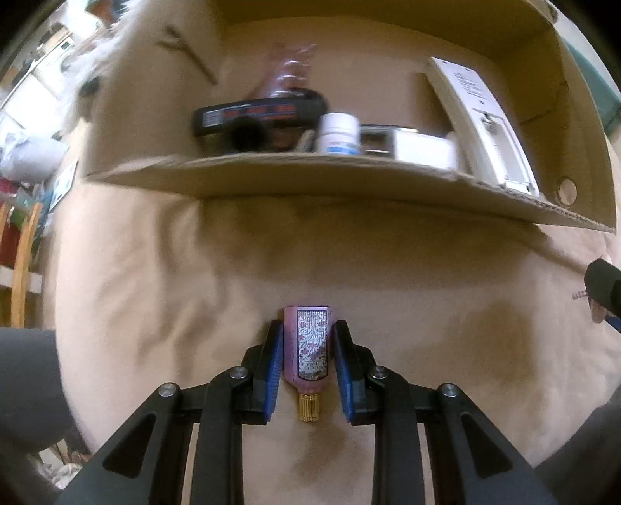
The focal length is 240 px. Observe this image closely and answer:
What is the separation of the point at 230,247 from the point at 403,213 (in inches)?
3.86

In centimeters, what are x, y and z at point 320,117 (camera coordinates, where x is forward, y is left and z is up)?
(12.5, -0.7, 8.8)

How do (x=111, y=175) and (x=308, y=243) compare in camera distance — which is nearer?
(x=111, y=175)

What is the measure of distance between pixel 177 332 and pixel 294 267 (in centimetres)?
7.5

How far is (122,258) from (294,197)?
0.122 meters

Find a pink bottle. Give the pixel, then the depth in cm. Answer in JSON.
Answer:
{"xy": [307, 348], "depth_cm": 10.7}

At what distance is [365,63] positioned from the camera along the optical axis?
5.11 inches

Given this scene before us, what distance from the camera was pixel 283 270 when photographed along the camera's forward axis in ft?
0.396

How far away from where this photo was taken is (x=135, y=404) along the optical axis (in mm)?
104

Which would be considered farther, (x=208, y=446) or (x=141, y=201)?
(x=141, y=201)

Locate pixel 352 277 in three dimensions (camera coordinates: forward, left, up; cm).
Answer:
(11.9, -2.2, -0.7)

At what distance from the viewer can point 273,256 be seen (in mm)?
122

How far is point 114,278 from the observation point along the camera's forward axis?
123 mm

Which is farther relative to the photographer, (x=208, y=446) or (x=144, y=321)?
(x=144, y=321)

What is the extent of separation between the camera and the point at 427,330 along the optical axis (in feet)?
0.365

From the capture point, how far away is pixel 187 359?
0.111 m

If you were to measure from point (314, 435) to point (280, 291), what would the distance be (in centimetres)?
7.9

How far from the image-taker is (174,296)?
0.119 m
